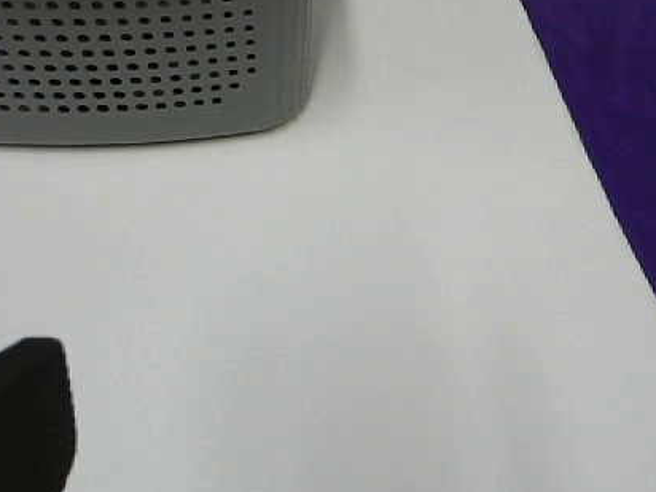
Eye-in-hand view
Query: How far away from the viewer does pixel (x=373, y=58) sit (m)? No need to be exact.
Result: 0.53 m
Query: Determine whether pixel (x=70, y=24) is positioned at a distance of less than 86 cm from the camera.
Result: yes
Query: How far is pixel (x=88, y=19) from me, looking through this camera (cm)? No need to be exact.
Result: 37 cm
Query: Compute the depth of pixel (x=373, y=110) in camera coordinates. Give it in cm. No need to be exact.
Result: 50 cm
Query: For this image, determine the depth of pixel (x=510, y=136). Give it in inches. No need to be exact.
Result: 19 in
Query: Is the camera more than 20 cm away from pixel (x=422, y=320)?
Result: yes
